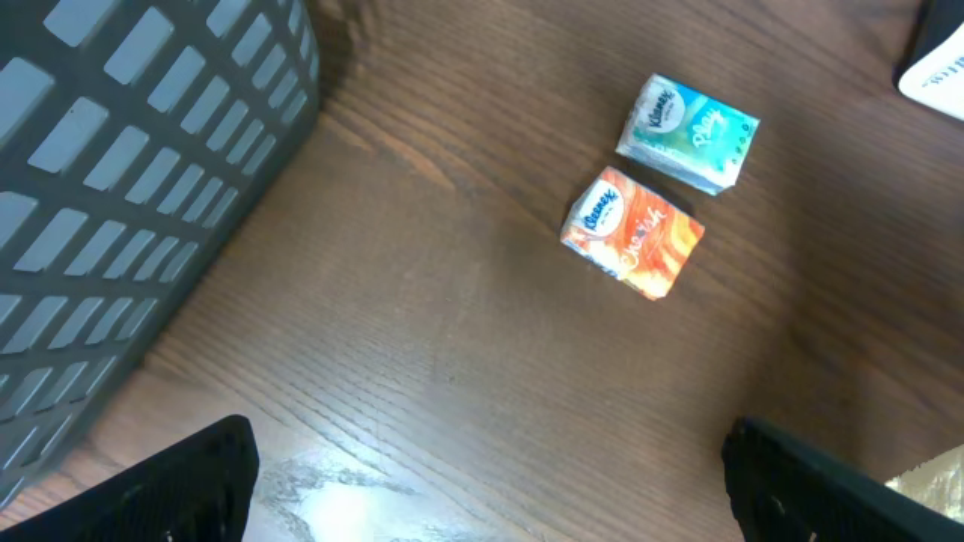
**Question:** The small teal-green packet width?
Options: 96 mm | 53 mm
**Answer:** 53 mm

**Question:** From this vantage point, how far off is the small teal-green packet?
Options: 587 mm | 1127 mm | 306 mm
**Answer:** 306 mm

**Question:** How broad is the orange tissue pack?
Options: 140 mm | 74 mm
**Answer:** 74 mm

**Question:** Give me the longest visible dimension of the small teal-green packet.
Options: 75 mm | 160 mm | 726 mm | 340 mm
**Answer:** 75 mm

